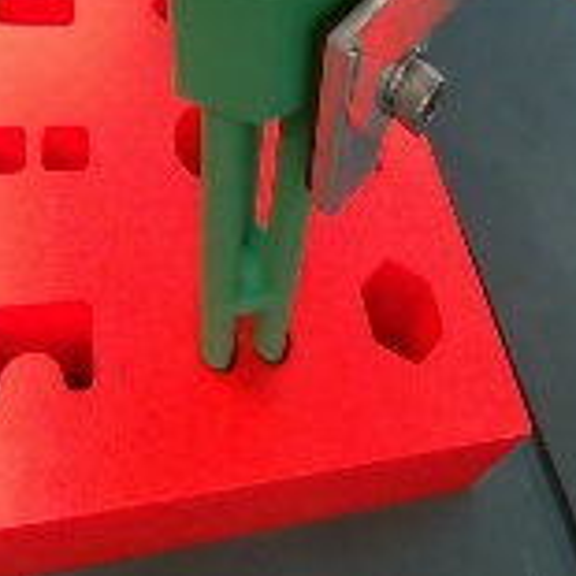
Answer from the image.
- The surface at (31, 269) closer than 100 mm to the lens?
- No
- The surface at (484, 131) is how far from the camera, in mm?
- 335 mm
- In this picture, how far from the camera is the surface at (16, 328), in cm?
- 20.3 cm
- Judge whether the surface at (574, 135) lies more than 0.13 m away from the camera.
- Yes
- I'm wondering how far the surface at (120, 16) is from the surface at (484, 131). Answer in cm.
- 20.6 cm
